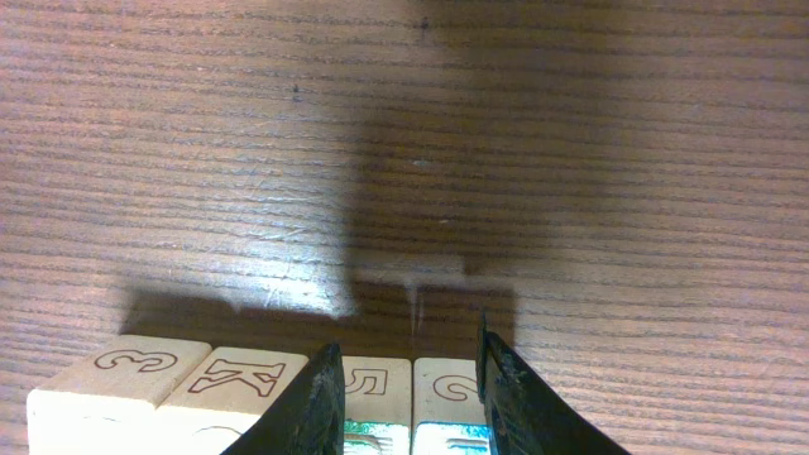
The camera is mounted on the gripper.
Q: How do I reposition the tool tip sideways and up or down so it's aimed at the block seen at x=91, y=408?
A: Left 2.9 inches, down 0.3 inches
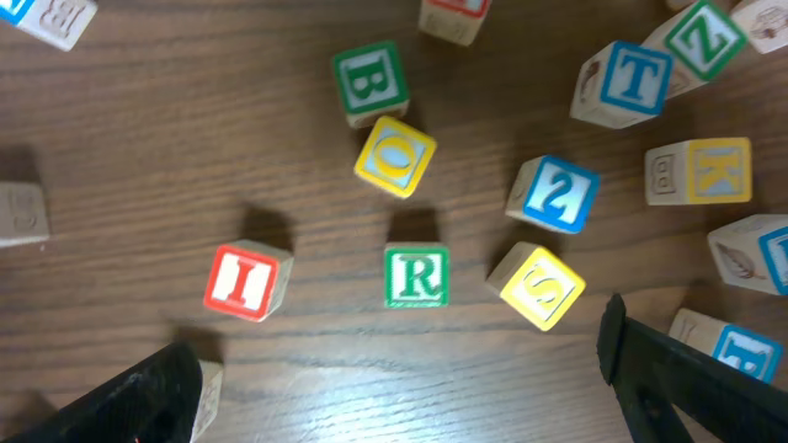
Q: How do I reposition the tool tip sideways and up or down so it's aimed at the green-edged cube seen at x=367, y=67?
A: Left 0.4 inches, up 2.3 inches
